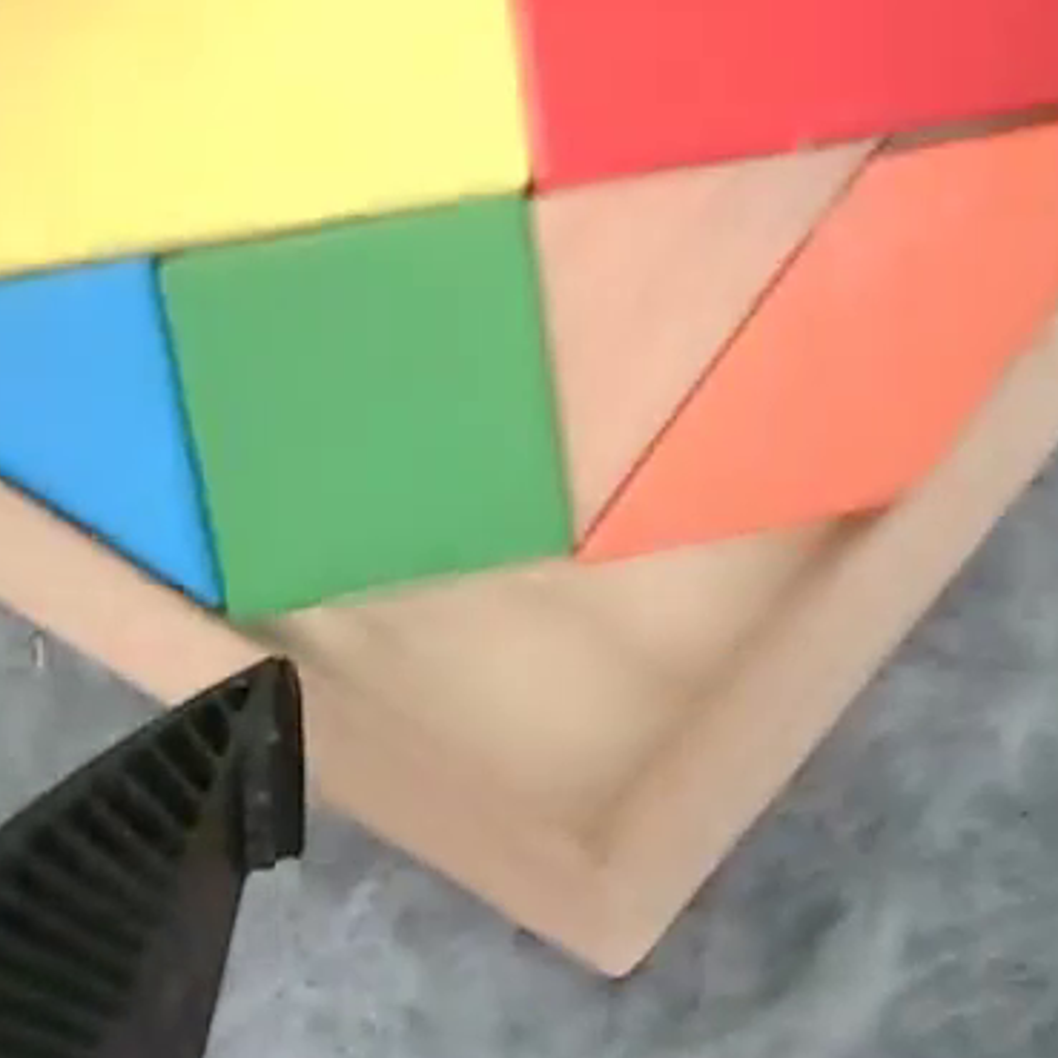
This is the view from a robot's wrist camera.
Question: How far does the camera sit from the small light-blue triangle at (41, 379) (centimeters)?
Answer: About 12.4 centimeters

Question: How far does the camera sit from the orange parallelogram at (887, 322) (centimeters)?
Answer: About 13.0 centimeters

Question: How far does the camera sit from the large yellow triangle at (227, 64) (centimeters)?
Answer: About 11.9 centimeters

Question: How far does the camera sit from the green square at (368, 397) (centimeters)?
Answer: About 12.7 centimeters

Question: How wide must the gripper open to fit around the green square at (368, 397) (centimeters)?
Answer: About 3.6 centimeters

